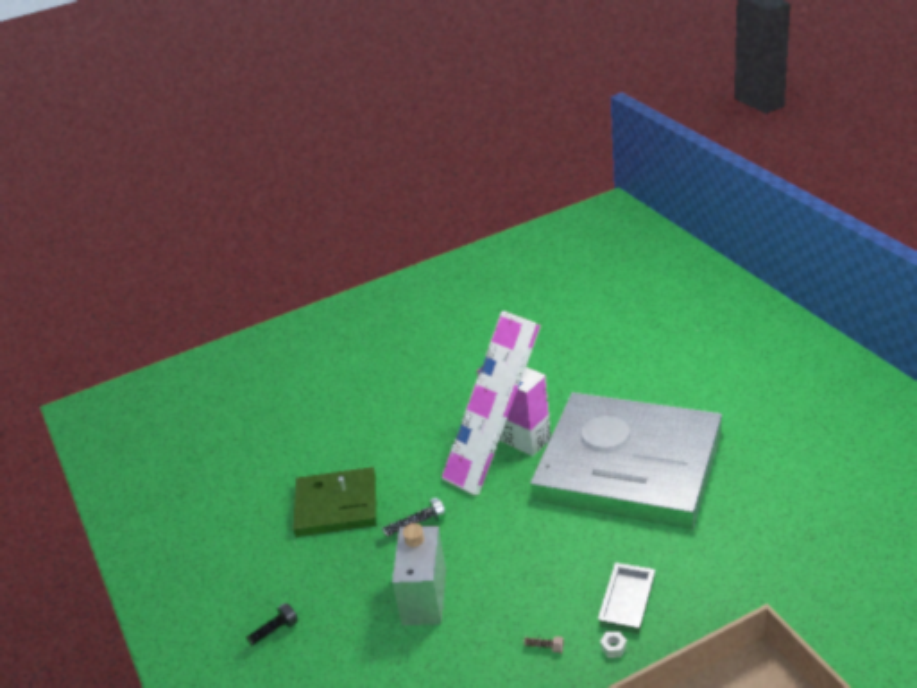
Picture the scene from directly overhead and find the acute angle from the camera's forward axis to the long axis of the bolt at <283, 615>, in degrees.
54
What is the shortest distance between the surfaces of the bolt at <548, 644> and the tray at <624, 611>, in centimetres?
3.7
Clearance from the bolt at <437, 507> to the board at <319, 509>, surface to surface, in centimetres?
1.8
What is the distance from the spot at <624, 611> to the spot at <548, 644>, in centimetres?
7.9
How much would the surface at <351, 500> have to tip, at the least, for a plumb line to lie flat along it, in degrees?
88
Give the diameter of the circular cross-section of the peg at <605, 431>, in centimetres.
5.0
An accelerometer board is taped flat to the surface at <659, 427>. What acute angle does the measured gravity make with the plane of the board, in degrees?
90
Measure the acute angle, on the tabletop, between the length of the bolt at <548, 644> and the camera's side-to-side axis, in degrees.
12
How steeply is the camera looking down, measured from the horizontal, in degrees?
36
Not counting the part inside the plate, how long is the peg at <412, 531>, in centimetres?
1.2
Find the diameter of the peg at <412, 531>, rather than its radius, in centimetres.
1.9
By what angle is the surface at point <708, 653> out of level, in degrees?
90
